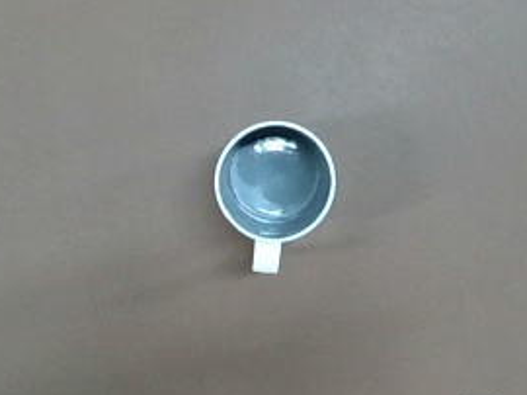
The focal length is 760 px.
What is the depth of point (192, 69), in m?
0.612
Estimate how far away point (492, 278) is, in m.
0.615
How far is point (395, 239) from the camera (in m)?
0.615
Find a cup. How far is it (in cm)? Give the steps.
Location: (274, 169)
Endpoints: (224, 150), (314, 229)
Apparent span = √((314 - 224)² + (229 - 150)²) = 120 px
Physical span ≈ 8.8 cm
Depth = focal length · physical span / apparent span = 760 · 8.8 / 120 = 55.7 cm
